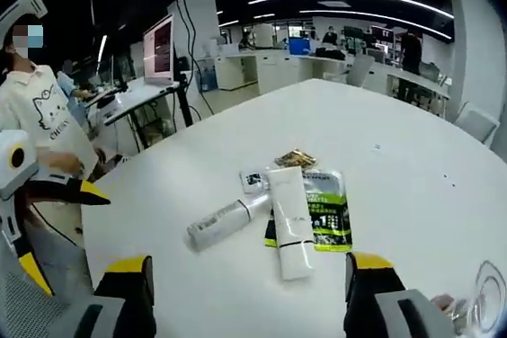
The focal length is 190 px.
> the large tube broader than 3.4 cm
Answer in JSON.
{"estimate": true}
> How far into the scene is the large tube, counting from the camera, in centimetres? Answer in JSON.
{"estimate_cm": 22.9}
